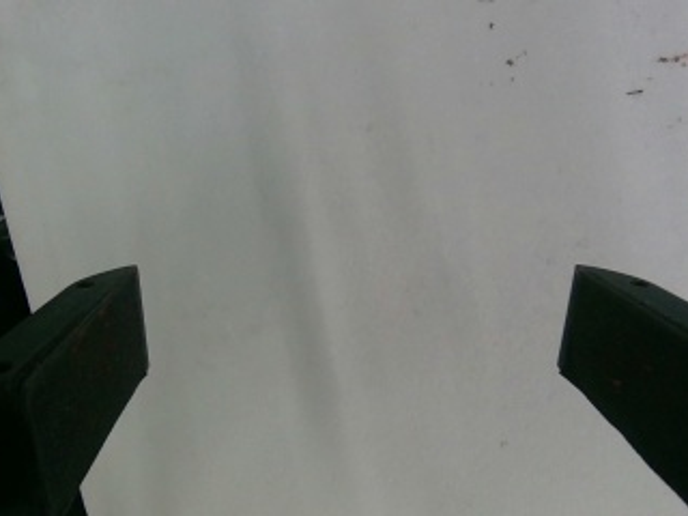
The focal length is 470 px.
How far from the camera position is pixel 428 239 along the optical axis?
0.166m

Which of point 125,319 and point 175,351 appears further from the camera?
point 175,351

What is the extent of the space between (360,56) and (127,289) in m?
0.113

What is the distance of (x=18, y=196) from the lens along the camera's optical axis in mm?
165

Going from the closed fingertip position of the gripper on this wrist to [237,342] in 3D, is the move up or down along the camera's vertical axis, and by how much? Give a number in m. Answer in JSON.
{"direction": "down", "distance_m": 0.025}

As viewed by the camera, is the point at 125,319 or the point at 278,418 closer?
the point at 125,319

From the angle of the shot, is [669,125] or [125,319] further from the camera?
[669,125]

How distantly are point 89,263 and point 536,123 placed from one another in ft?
0.545

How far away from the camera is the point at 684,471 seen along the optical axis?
0.242 feet

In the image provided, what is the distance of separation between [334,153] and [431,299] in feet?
0.202

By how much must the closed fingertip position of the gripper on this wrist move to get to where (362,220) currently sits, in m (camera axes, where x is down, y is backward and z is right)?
(-0.020, -0.052, 0.005)

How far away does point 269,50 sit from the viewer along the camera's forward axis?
0.157m

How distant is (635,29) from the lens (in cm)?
15.6

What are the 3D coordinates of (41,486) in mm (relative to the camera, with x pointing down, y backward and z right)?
(30, -59, -40)

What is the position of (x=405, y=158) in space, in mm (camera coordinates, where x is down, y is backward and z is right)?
(-34, -162, 21)

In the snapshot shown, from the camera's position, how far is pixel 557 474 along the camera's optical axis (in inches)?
6.94

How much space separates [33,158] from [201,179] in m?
0.064

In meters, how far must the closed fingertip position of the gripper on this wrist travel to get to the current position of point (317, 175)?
0.062

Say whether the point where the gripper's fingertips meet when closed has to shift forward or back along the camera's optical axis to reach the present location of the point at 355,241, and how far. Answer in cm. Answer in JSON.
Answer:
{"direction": "forward", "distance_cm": 5.3}

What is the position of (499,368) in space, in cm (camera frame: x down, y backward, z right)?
(4.0, -17.1, 5.5)

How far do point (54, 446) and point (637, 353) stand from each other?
92 millimetres

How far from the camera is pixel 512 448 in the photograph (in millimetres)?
175

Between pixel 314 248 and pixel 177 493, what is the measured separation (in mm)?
112

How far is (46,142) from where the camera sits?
0.162 metres

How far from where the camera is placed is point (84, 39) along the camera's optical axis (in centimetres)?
15.7
